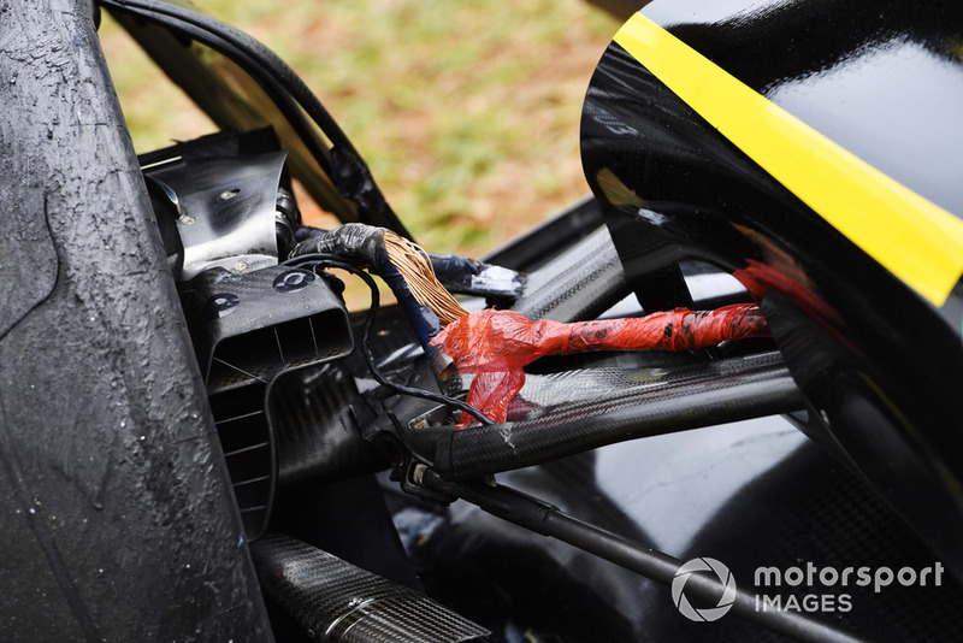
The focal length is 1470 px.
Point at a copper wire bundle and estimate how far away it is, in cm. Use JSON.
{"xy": [421, 277], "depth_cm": 111.9}
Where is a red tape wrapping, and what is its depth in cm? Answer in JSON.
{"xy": [547, 337], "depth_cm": 107.0}
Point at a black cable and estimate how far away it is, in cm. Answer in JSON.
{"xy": [366, 335], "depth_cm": 110.9}
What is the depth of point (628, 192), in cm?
111.2
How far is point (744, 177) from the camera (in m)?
1.00
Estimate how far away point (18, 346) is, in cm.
91.9
